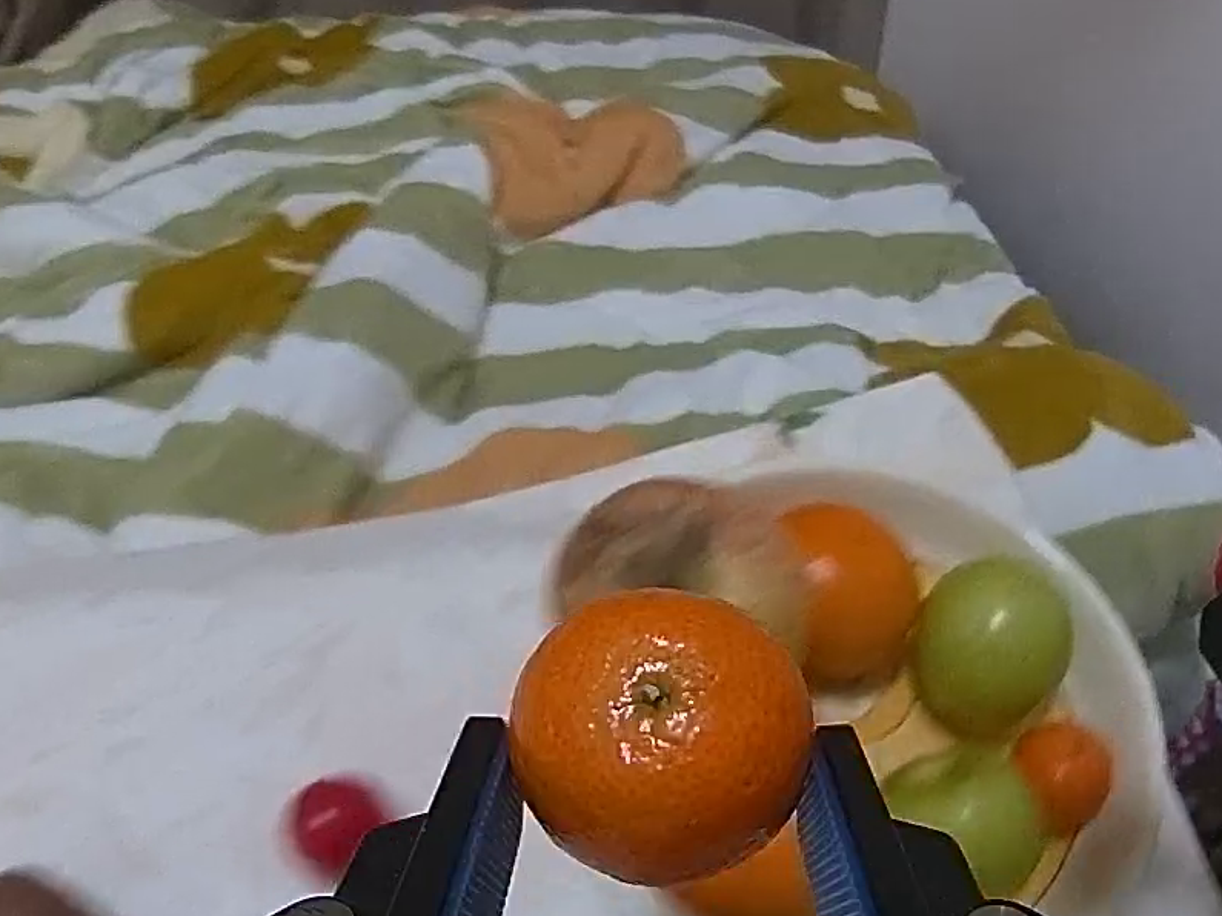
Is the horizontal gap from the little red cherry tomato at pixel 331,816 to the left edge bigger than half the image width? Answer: no
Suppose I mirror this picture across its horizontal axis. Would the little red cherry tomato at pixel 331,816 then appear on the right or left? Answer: left
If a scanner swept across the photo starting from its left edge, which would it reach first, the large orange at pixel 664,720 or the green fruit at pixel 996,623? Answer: the large orange
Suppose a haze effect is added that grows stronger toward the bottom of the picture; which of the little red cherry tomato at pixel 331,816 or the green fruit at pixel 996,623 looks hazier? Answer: the little red cherry tomato
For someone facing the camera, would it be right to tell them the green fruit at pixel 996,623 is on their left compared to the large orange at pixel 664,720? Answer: yes
